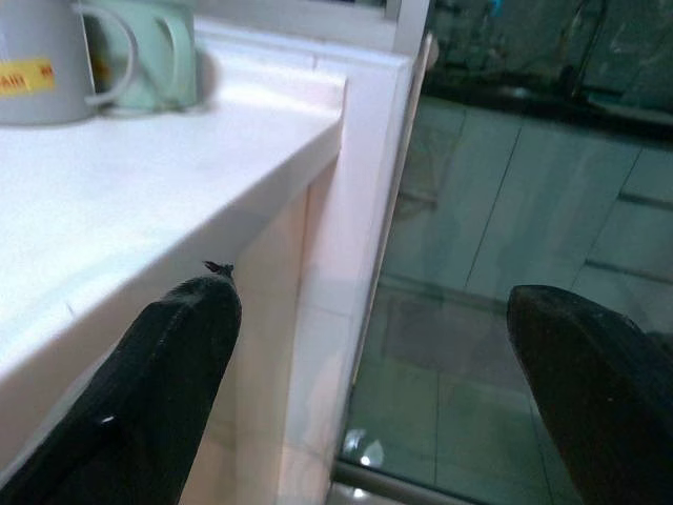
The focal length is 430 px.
- the surface at <17, 116> depth estimate: 251 millimetres
- the surface at <561, 348> camera distance: 80 millimetres
- closer to camera (the surface at <302, 100> vs the surface at <628, 437>): The surface at <628, 437>
- the surface at <138, 228> depth: 180 millimetres
